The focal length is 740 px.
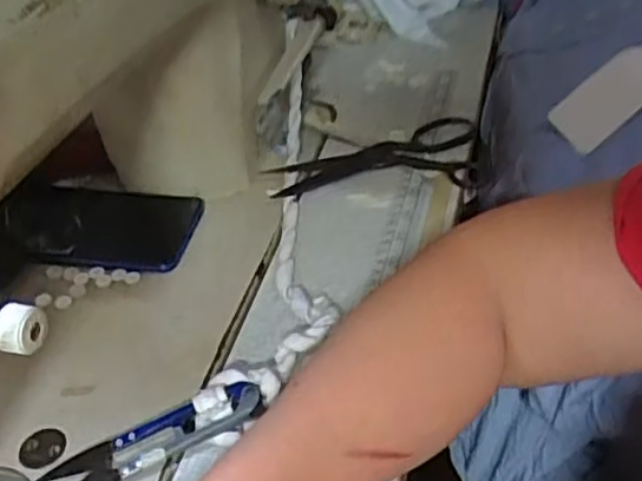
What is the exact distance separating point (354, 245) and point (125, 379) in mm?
177

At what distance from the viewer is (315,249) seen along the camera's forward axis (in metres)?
0.512

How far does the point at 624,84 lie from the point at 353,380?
0.376 m

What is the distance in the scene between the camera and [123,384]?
43.0 cm

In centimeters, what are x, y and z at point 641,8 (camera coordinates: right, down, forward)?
(28.0, -20.2, 65.1)

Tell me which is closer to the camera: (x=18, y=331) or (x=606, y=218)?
(x=18, y=331)

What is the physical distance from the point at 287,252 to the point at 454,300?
158mm

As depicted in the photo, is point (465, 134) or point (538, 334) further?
point (465, 134)

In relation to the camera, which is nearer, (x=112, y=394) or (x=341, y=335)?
(x=341, y=335)

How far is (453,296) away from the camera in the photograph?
370 mm

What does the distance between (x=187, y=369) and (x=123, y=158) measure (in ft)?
0.589

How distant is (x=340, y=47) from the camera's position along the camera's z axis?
0.759 metres

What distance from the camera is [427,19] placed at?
782 millimetres

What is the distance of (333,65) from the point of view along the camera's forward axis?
728 mm

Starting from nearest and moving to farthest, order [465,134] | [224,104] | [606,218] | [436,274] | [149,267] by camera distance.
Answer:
[606,218]
[436,274]
[149,267]
[224,104]
[465,134]

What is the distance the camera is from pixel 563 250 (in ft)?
1.169

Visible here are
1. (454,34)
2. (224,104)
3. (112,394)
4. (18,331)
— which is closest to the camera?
(18,331)

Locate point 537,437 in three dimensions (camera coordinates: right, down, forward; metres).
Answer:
(0.172, 0.157, 0.586)

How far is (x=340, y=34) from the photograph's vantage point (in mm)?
786

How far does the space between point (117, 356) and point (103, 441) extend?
0.065m

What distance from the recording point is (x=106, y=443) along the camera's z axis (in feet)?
1.280

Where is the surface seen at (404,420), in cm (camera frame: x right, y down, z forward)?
(3.9, 8.5, 34.8)

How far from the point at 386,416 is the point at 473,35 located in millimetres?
529
